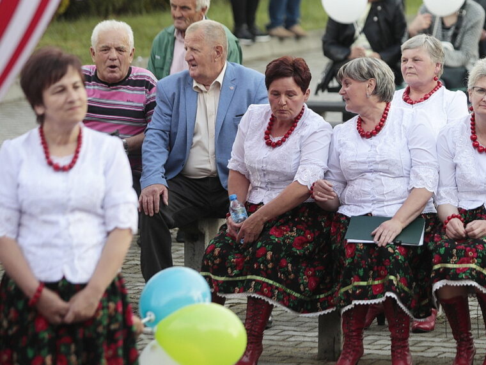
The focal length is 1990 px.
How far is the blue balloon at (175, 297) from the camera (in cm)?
751.6
